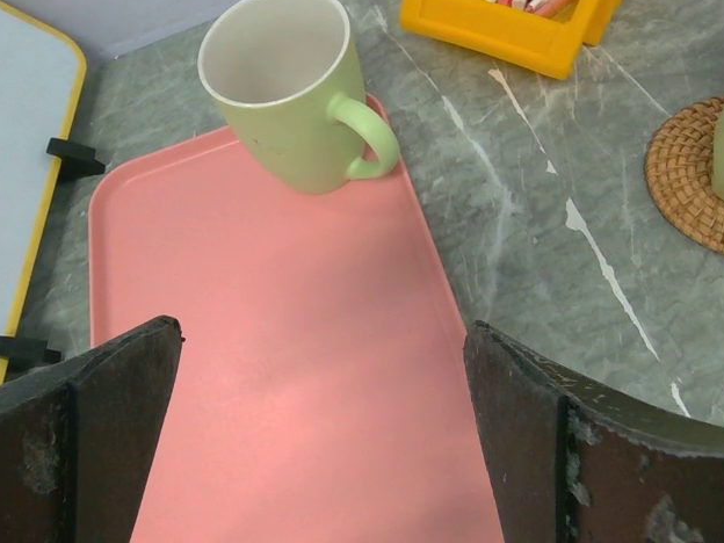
Looking from the gripper camera, is the pale green cup or the woven coaster @ (711, 223) the one farther from the fingertips? Format: JSON
Answer:
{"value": "woven coaster"}
The location of the pale green cup @ (277, 56): how do I move the pink tray @ (318, 449) there, using the camera's left/right, up/down and forward/back? In inches, please. No need to be exact. Count right and up and forward as positive. Format: JSON
Answer:
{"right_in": -1, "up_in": 9, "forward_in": 1}
